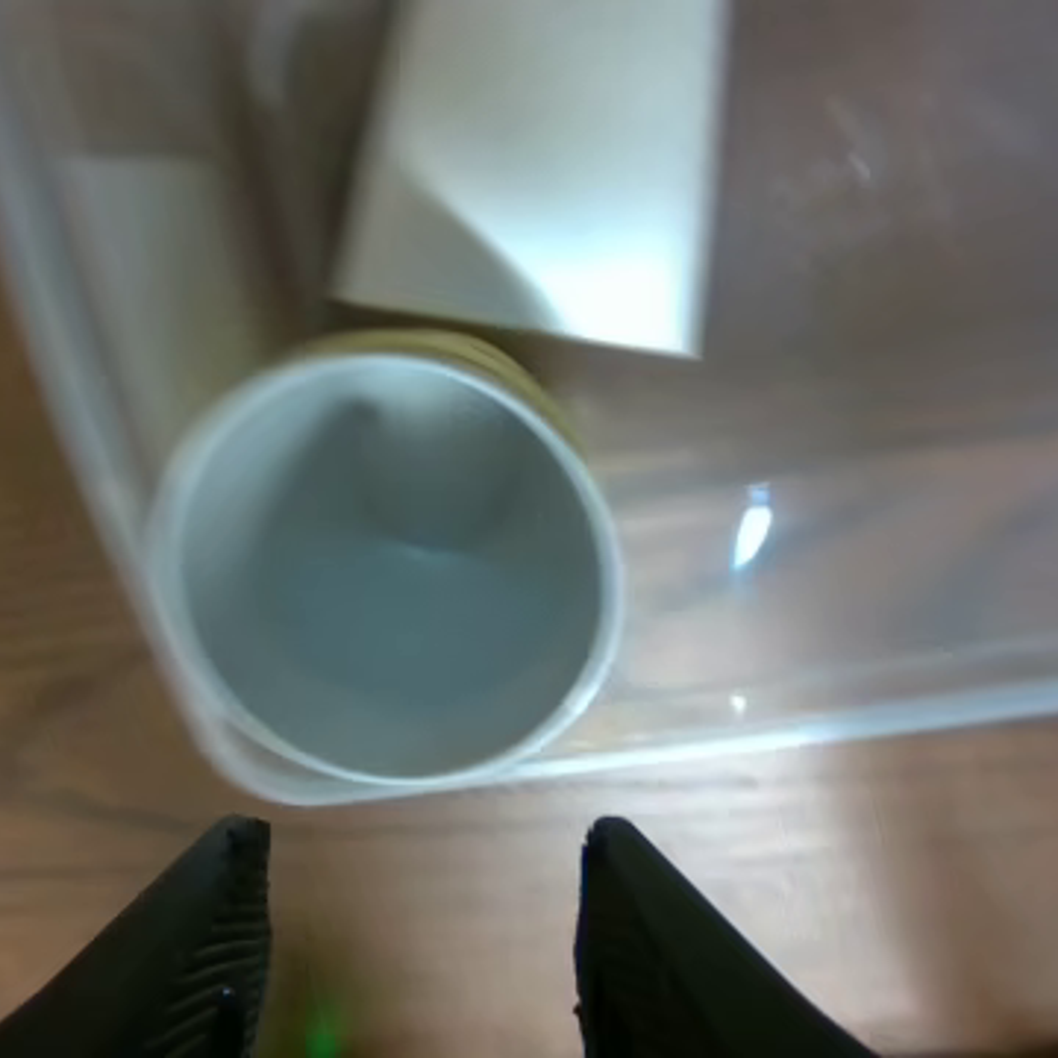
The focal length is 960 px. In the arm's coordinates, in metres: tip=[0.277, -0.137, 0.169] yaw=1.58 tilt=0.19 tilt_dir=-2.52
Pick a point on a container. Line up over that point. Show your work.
Container: pixel (971, 483)
Where the gripper would land: (473, 470)
Gap right in the picture ≈ 0.130 m
Gap up in the picture ≈ 0.002 m
Picture right, in the arm's axes = (cos(yaw), sin(yaw)) = (cos(1.58), sin(1.58)) = (-0.009, 1.000)
Picture up, in the arm's axes = (-sin(yaw), cos(yaw)) = (-1.000, -0.009)
Move = gap right × picture right + gap up × picture up = 0.130 × (-0.009, 1.000) + 0.002 × (-1.000, -0.009) = (-0.003, 0.130) m
Target = tip + move = (0.277, -0.137) + (-0.003, 0.130) = (0.274, -0.007) m
Length of the move = √((-0.003)² + 0.130²) = 0.130 m
Already lined up (within 0.02 m)? 0.130 ≥ 0.02, so no
